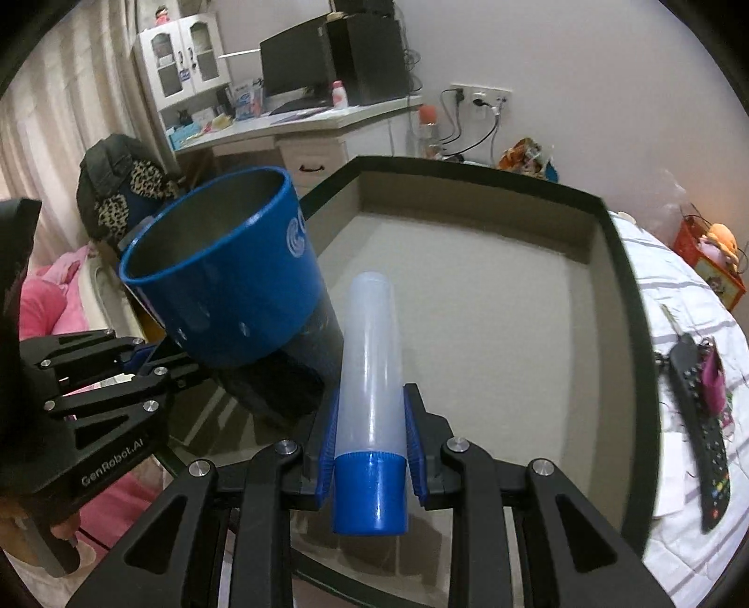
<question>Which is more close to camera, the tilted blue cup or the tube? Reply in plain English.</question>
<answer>The tilted blue cup is closer to the camera.</answer>
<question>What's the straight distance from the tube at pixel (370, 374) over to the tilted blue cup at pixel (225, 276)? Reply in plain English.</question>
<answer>It comes to 2.7 inches.</answer>
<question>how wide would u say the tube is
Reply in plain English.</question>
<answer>1.0 inches or so.</answer>
